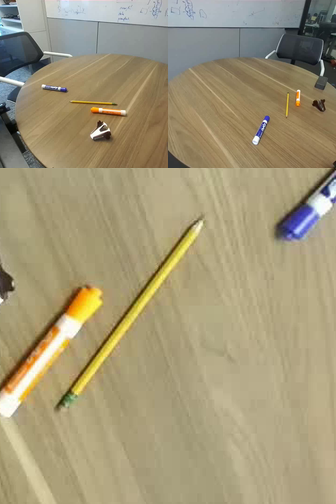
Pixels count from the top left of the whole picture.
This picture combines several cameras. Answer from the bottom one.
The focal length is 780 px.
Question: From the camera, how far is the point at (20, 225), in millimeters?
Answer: I'd estimate 542 mm.

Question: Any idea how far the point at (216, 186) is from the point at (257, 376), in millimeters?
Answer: ~180 mm

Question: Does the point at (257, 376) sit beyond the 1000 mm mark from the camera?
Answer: No

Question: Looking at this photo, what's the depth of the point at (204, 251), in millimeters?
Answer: Looks like 621 mm.

